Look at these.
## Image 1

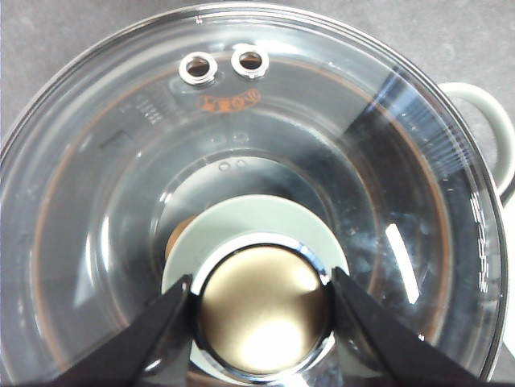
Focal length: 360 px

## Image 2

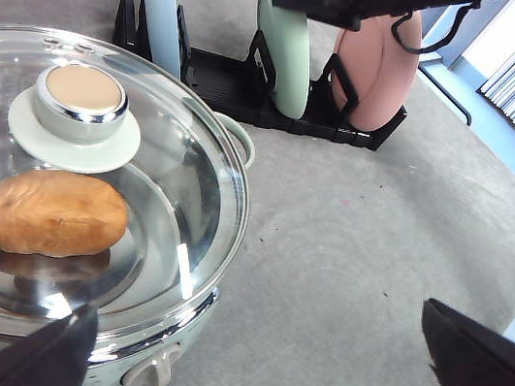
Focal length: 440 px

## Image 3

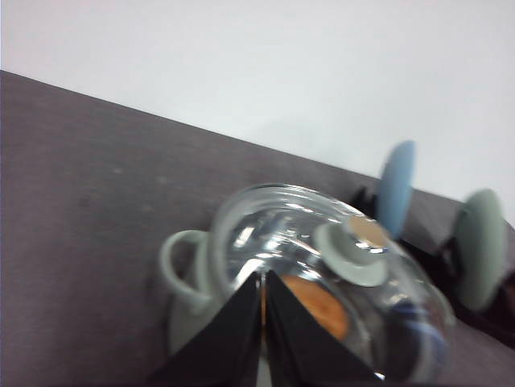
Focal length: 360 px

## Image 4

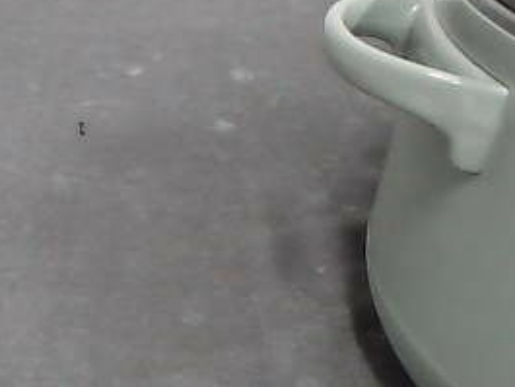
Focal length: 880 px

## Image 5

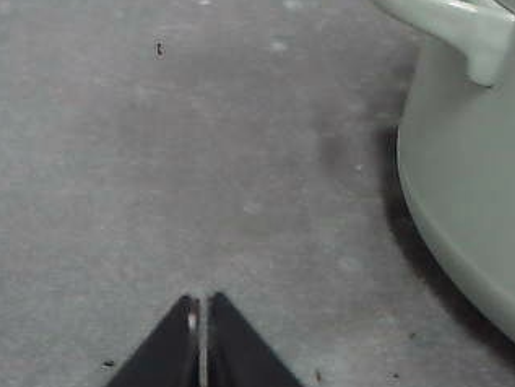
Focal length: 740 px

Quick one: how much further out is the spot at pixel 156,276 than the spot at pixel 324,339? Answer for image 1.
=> 15.0 cm.
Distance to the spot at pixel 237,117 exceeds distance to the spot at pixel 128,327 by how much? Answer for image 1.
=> Something like 13.7 cm.
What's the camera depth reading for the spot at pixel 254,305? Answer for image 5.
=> I'd estimate 29.1 cm.
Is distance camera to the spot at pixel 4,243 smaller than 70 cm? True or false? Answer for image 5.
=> True.
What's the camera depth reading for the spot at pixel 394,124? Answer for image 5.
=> Close to 41.2 cm.
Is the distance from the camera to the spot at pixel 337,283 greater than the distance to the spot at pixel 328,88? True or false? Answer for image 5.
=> False.
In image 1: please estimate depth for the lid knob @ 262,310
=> Maybe 11.0 cm.
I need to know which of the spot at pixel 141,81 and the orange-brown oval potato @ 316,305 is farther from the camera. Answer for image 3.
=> That's the spot at pixel 141,81.
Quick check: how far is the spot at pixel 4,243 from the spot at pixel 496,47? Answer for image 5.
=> roughly 20.6 cm
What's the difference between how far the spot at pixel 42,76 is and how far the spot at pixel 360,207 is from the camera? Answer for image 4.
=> About 9.4 cm.
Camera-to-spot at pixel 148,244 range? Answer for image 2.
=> Its depth is about 38.8 cm.
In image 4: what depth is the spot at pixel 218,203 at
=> It's roughly 41.5 cm from the lens.
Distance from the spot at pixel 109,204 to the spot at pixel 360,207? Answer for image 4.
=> approx 11.9 cm
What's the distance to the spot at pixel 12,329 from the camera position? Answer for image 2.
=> It's about 20.9 cm away.
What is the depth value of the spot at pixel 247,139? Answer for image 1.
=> Estimated at 25.6 cm.
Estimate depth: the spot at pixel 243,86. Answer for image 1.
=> 18.0 cm, roughly.
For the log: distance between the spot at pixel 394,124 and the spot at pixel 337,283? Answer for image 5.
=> About 13.7 cm, straight-line.
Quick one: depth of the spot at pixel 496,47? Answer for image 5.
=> The spot at pixel 496,47 sits about 23.0 cm away.
